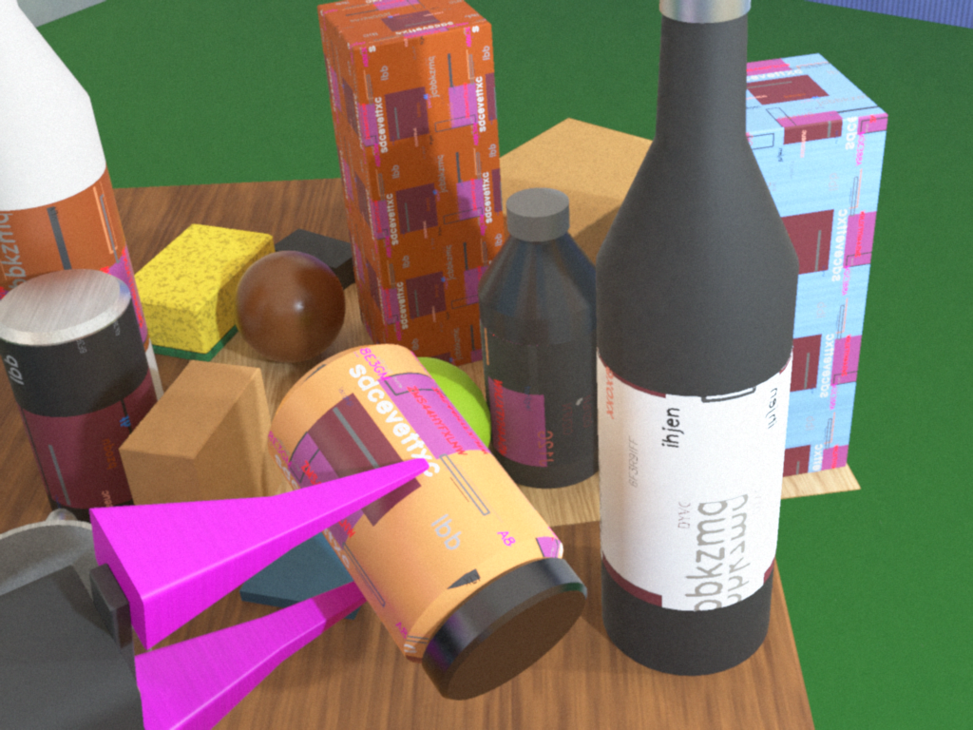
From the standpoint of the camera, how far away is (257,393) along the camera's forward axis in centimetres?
65.0

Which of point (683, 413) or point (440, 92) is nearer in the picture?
point (683, 413)

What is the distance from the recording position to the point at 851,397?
0.646 meters

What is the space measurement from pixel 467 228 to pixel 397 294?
5.4cm

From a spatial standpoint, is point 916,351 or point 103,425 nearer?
point 103,425

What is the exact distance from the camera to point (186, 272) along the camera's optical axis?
80.4cm

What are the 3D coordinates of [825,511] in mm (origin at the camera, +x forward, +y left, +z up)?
(2012, -526, -228)

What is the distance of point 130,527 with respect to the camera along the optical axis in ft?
1.241

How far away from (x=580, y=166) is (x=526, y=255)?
10.75 inches

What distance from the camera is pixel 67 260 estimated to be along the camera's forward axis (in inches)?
26.24

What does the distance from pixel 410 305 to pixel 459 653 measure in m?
0.342

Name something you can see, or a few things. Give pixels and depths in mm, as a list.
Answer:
- bottle [694, 366]: 472 mm
- ball [289, 306]: 741 mm

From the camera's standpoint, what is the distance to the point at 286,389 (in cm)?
76.2

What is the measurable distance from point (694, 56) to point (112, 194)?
0.371 m

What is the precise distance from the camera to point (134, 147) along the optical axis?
331.2cm

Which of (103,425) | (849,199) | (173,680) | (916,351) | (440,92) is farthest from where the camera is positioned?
(916,351)

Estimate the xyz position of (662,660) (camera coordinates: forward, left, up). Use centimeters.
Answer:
(56.2, -7.6, -12.8)

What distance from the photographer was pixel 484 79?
2.226ft
